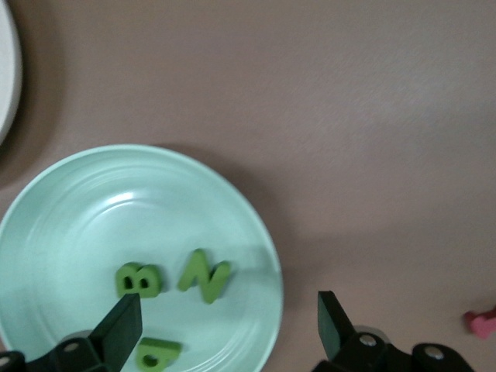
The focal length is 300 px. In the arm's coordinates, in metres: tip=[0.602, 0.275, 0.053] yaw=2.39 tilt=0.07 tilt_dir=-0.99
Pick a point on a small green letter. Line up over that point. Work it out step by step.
Small green letter: at (135, 278)
Going straight down, the gripper lands at: (238, 264)
Error right in the picture: about -0.074 m
Error up in the picture: about -0.009 m
Picture right, in the arm's axes = (cos(yaw), sin(yaw)) = (cos(2.39), sin(2.39)) = (-0.731, 0.683)
Picture up, in the arm's axes = (-sin(yaw), cos(yaw)) = (-0.683, -0.731)
Move = error right * picture right + error up * picture up = -0.074 * (-0.731, 0.683) + (-0.009) * (-0.683, -0.731) = (0.060, -0.044) m
Goal = tip + move = (0.602, 0.275) + (0.060, -0.044) = (0.662, 0.231) m
Length of the move = sqrt(0.060^2 + (-0.044)^2) = 0.074 m
Lined up to begin with (within 0.02 m)? 0.074 >= 0.02, so no
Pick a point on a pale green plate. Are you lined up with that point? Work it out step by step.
Pale green plate: at (111, 207)
Going straight down, the gripper lands at: (238, 264)
Error right in the picture: about -0.092 m
Error up in the picture: about 0.041 m
Picture right, in the arm's axes = (cos(yaw), sin(yaw)) = (cos(2.39), sin(2.39)) = (-0.731, 0.683)
Picture up, in the arm's axes = (-sin(yaw), cos(yaw)) = (-0.683, -0.731)
Move = error right * picture right + error up * picture up = -0.092 * (-0.731, 0.683) + 0.041 * (-0.683, -0.731) = (0.039, -0.093) m
Goal = tip + move = (0.602, 0.275) + (0.039, -0.093) = (0.641, 0.182) m
Length of the move = sqrt(0.039^2 + (-0.093)^2) = 0.101 m
Lined up (within 0.02 m)? 0.101 >= 0.02, so no
